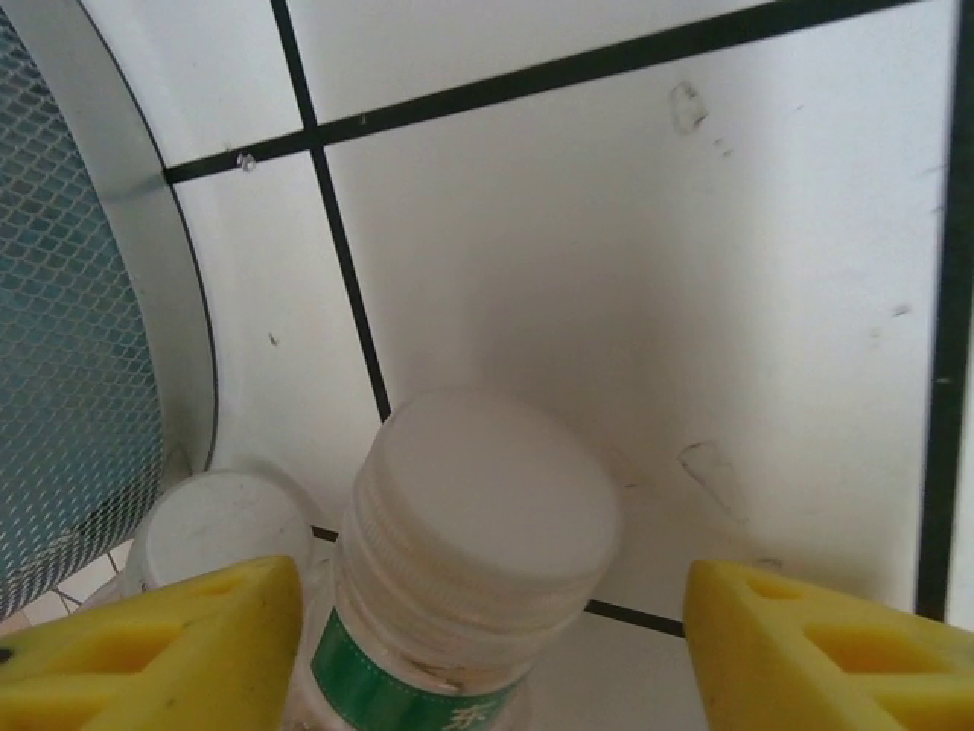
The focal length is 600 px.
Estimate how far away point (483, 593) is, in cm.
7.6
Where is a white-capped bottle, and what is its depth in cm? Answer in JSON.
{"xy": [480, 510], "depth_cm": 8.0}
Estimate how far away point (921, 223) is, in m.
0.07
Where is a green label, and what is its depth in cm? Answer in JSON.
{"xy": [381, 693], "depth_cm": 9.0}
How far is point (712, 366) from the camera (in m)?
0.09
